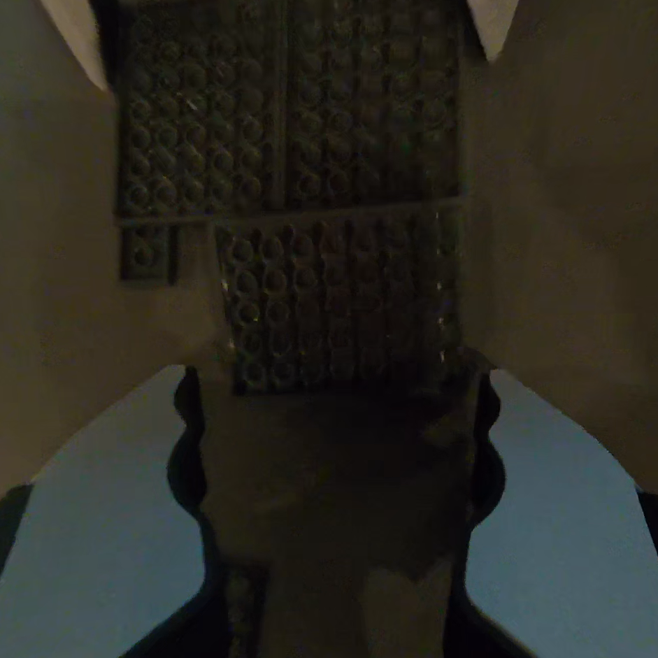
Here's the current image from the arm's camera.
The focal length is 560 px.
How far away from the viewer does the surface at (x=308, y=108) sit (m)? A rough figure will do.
Maybe 0.16 m.
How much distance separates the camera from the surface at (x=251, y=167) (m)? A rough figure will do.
Approximately 0.16 m.
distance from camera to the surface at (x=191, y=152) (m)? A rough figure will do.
Around 0.17 m.
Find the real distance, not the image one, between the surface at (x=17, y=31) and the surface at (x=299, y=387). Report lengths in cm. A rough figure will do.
My estimate is 14 cm.
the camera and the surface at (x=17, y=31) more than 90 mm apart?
Yes
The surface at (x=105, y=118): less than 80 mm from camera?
No
